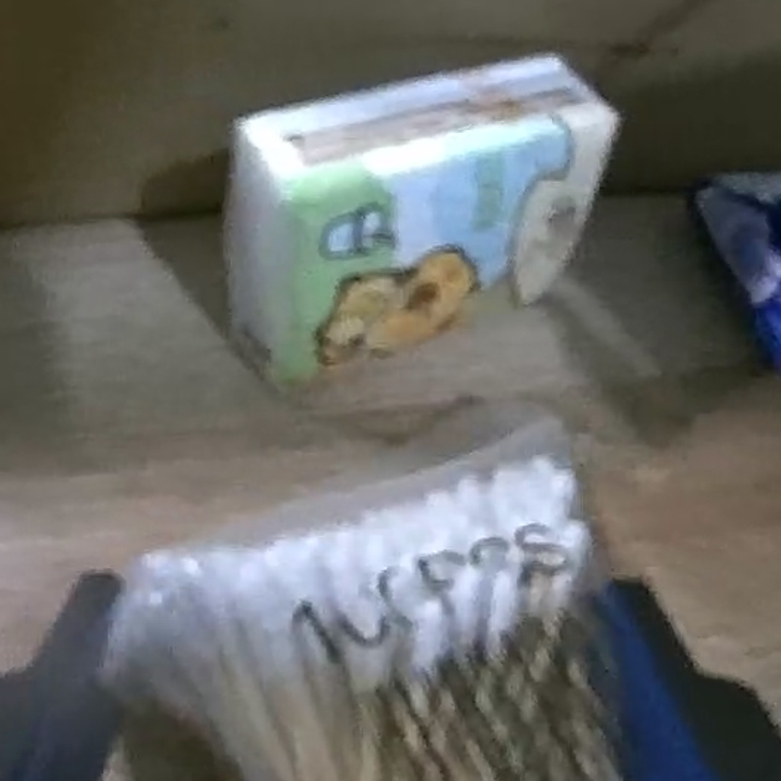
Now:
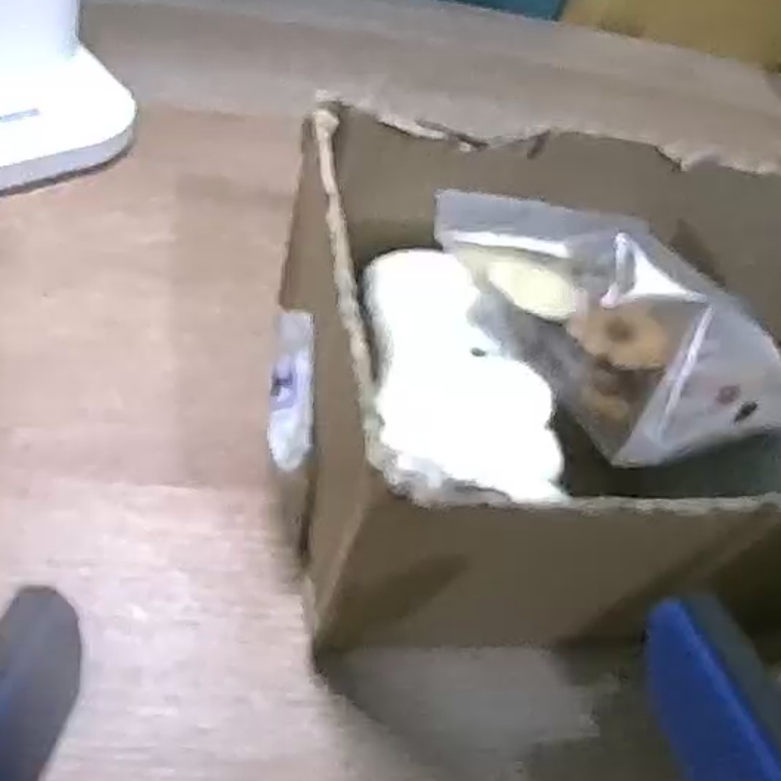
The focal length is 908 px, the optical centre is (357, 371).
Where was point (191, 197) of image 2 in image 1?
out of view
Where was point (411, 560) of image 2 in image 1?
out of view
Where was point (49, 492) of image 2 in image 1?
out of view
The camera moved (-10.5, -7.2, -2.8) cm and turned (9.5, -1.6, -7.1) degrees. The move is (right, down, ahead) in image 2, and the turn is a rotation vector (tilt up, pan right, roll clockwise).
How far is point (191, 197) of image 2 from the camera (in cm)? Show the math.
In image 1: out of view, so can't triangulate
Depth by eye ≈ 29.7 cm
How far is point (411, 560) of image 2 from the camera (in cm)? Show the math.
In image 1: out of view, so can't triangulate
Depth by eye ≈ 15.6 cm
